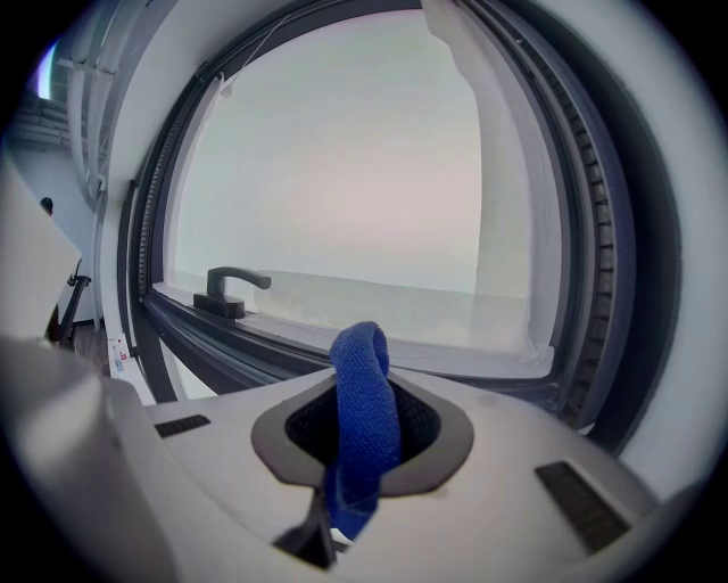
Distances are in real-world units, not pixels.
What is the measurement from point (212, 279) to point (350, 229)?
0.683 ft

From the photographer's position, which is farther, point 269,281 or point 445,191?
point 269,281

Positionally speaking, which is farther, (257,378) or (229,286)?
(229,286)

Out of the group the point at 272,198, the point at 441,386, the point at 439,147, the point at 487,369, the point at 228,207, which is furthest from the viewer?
the point at 228,207

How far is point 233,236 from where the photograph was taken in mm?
219

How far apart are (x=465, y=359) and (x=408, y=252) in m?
0.103

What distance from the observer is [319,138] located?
168mm

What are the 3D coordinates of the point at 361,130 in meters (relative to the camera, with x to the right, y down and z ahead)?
(-0.006, -0.175, 0.154)

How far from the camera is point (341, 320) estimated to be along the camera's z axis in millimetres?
175

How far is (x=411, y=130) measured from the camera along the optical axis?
139 mm

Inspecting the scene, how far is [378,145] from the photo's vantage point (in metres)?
0.150

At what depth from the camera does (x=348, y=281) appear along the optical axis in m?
0.170

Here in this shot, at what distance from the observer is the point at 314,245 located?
0.178m

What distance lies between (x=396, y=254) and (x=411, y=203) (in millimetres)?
50

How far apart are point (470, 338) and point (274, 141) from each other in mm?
349

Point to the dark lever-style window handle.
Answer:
(217, 284)

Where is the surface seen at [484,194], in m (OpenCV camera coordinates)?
(0.107, -0.083, 0.126)

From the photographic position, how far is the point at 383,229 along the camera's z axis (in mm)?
156

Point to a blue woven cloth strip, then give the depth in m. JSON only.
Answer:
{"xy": [362, 387], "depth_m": 0.070}
